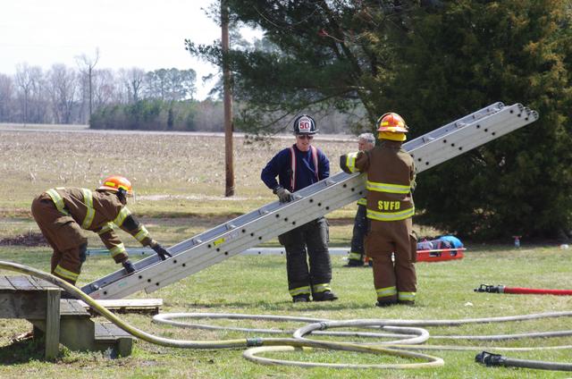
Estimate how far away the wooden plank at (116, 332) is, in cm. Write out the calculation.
Endpoints: (94, 338), (133, 338)
Real span ≈ 28.8 cm
Apparent span = 133 - 94 = 39 px
Focal length ≈ 1890 px
Distance from the camera = focal length · real span / apparent span = 1890 · 28.8 / 39 = 1395.7 cm
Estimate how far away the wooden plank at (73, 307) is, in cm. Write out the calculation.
Endpoints: (60, 313), (89, 313)
Real span ≈ 21.8 cm
Apparent span = 89 - 60 = 29 px
Distance from the camera = focal length · real span / apparent span = 1890 · 21.8 / 29 = 1420.8 cm
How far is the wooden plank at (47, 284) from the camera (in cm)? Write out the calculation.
Endpoints: (29, 279), (61, 289)
Real span ≈ 24.2 cm
Apparent span = √((61 - 29)² + (289 - 279)²) = 34 px
Distance from the camera = focal length · real span / apparent span = 1890 · 24.2 / 34 = 1345.2 cm
